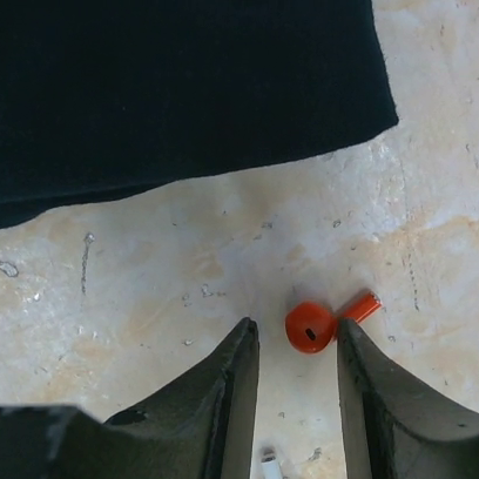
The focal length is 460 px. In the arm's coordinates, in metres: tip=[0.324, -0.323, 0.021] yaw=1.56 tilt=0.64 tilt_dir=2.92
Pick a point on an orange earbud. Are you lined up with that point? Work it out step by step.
Orange earbud: pixel (309, 323)
Going straight down, the gripper lands at: (298, 329)
Offset right in the image ≈ 0.003 m
Offset up in the image ≈ 0.002 m
Image right, in the arm's axes = (cos(yaw), sin(yaw)) = (cos(1.56), sin(1.56)) = (0.011, 1.000)
Image up, in the arm's axes = (-sin(yaw), cos(yaw)) = (-1.000, 0.011)
Move = offset right × image right + offset up × image up = 0.003 × (0.011, 1.000) + 0.002 × (-1.000, 0.011) = (-0.002, 0.003) m
Target = tip + move = (0.324, -0.323) + (-0.002, 0.003) = (0.322, -0.320) m
Distance to move = √((-0.002)² + 0.003²) = 0.004 m
Lined up (within 0.02 m)? 0.004 < 0.02, so yes
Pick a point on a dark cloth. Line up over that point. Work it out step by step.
Dark cloth: pixel (67, 96)
Going straight down, the gripper lands at: (298, 329)
Offset right in the image ≈ -0.051 m
Offset up in the image ≈ 0.066 m
Image right, in the arm's axes = (cos(yaw), sin(yaw)) = (cos(1.56), sin(1.56)) = (0.011, 1.000)
Image up, in the arm's axes = (-sin(yaw), cos(yaw)) = (-1.000, 0.011)
Move = offset right × image right + offset up × image up = -0.051 × (0.011, 1.000) + 0.066 × (-1.000, 0.011) = (-0.067, -0.050) m
Target = tip + move = (0.324, -0.323) + (-0.067, -0.050) = (0.257, -0.373) m
Distance to move = √((-0.067)² + (-0.050)²) = 0.084 m
Lined up before the move (within 0.02 m)? 0.084 ≥ 0.02, so no
